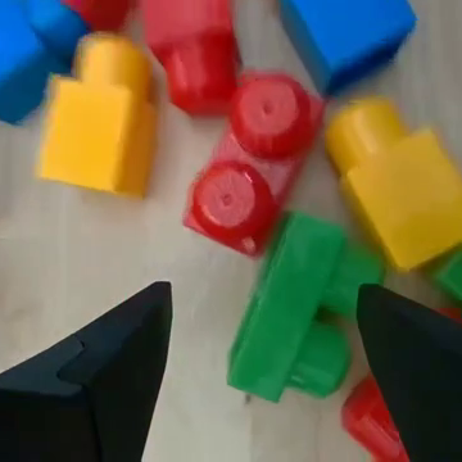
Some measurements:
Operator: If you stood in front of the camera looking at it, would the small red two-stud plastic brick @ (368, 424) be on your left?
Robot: yes
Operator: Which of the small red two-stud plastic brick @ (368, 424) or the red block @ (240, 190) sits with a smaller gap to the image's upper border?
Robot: the red block
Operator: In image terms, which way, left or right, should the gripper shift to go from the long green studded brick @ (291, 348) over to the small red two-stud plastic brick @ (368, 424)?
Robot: right
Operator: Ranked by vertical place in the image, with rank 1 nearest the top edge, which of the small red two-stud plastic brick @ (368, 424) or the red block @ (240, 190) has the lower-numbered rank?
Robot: the red block
